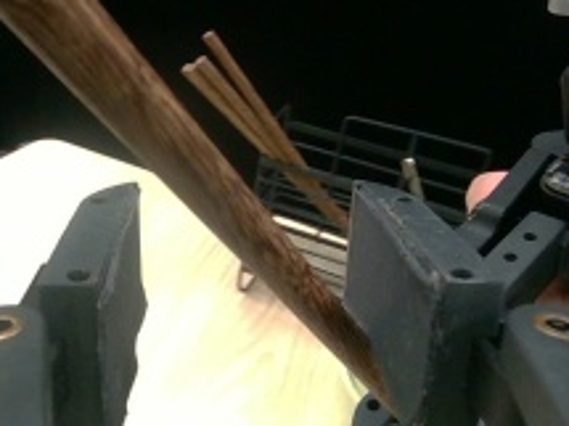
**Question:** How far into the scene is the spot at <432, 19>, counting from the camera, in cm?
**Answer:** 94.3cm.

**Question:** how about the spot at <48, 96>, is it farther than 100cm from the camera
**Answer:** Yes.

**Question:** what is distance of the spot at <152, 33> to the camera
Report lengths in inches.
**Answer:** 45.9in.

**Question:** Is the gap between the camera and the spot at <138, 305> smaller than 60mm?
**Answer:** No.

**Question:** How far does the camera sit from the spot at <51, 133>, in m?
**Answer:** 1.449m.

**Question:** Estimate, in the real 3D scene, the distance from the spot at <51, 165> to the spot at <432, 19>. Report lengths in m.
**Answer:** 0.646m.

